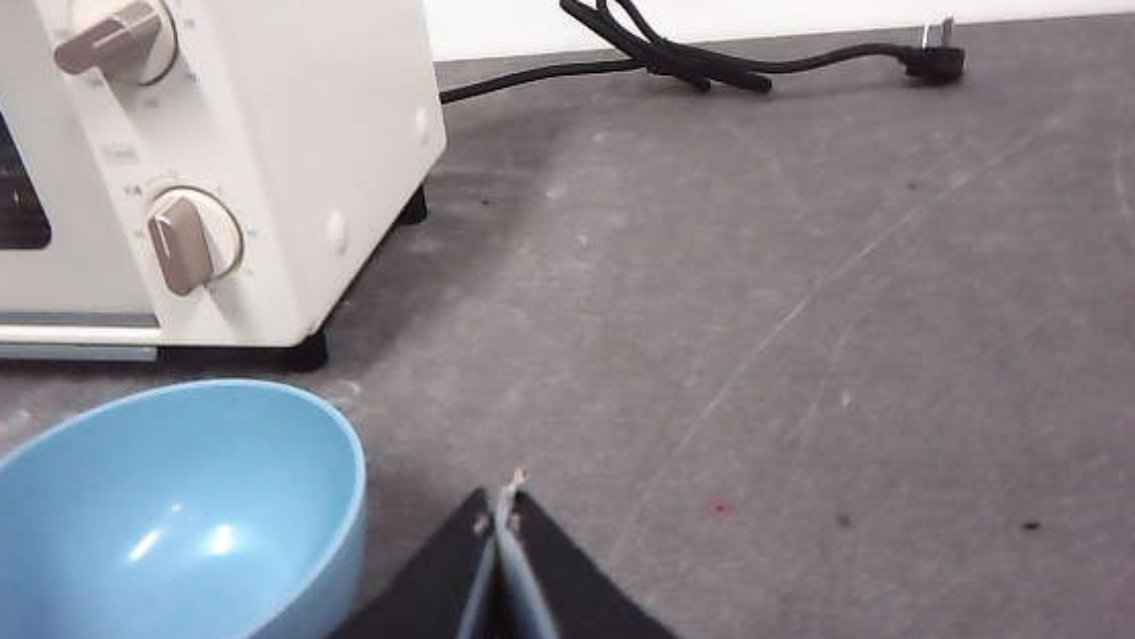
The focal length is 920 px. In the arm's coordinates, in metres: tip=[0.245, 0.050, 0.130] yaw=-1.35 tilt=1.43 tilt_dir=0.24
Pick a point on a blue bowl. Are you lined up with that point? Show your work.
Blue bowl: pixel (170, 539)
Where the gripper would land if lowered straight down: below the image
Error right in the image ≈ -0.120 m
Error up in the image ≈ 0.127 m
Image right, in the arm's axes = (cos(yaw), sin(yaw)) = (cos(-1.35), sin(-1.35)) = (0.219, -0.976)
Image up, in the arm's axes = (-sin(yaw), cos(yaw)) = (0.976, 0.219)
Move = error right × image right + error up × image up = -0.120 × (0.219, -0.976) + 0.127 × (0.976, 0.219) = (0.098, 0.145) m
Target = tip + move = (0.245, 0.050) + (0.098, 0.145) = (0.343, 0.195) m
Distance to move = √(0.098² + 0.145²) = 0.175 m
Lined up (within 0.02 m)? 0.175 ≥ 0.02, so no
